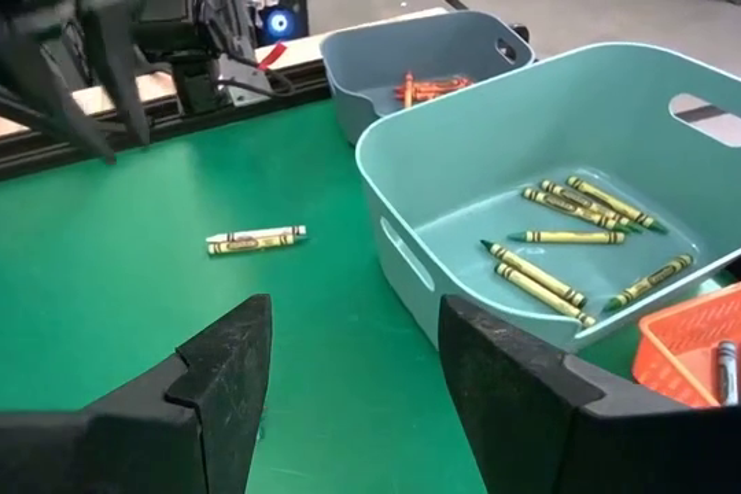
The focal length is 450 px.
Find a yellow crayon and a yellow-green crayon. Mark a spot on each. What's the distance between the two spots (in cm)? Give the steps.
Yellow crayon: at (512, 260), depth: about 36.0 cm
Yellow-green crayon: at (679, 262), depth: about 34.6 cm
Gap in the image plane: about 12.6 cm
Depth gap = 36.0 - 34.6 = 1.4 cm
Distance = sqrt(gap in the image plane^2 + depth gap^2) = sqrt(12.6^2 + 1.4^2) = 12.7 cm
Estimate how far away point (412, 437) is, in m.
0.29
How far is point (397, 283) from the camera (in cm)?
33.9
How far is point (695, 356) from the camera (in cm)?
29.9
